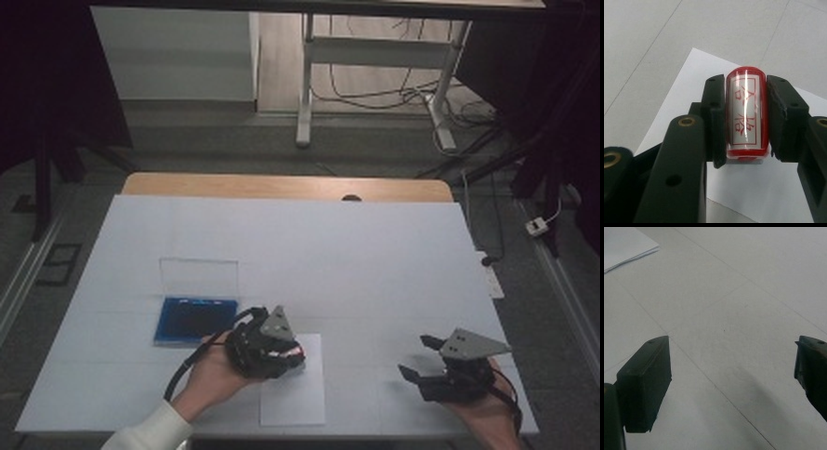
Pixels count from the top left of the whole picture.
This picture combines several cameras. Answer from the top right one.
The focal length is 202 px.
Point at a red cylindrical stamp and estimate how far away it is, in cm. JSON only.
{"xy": [745, 113], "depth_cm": 10.1}
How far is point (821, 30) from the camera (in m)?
0.18
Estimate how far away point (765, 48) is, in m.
0.18
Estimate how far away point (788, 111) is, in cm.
8.1
